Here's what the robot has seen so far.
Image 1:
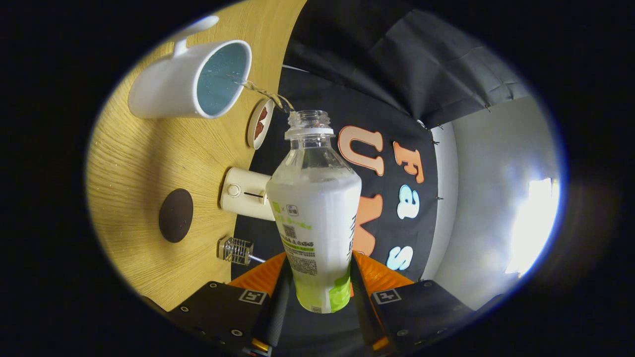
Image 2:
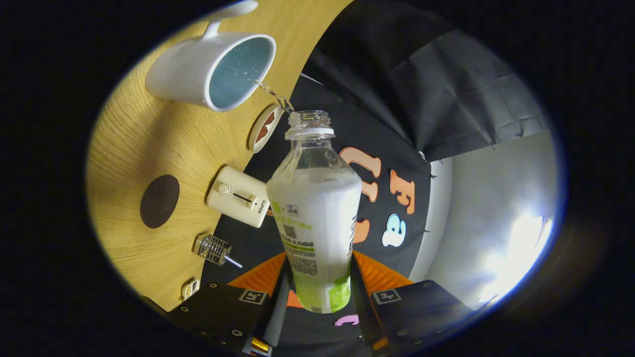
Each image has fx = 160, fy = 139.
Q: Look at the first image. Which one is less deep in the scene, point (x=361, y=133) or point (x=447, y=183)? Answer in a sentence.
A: It's point (x=361, y=133).
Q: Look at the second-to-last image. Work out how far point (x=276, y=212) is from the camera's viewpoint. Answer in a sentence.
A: The depth is 9.0 cm.
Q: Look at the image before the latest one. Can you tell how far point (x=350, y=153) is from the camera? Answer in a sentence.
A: That's 79.5 cm.
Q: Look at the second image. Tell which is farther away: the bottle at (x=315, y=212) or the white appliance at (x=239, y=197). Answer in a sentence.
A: The white appliance is further.
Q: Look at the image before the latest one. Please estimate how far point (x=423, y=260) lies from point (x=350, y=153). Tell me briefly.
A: Best guess: 104.3 cm.
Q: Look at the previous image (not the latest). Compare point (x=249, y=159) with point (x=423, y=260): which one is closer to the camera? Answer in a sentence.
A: Point (x=249, y=159) is the nearer one.
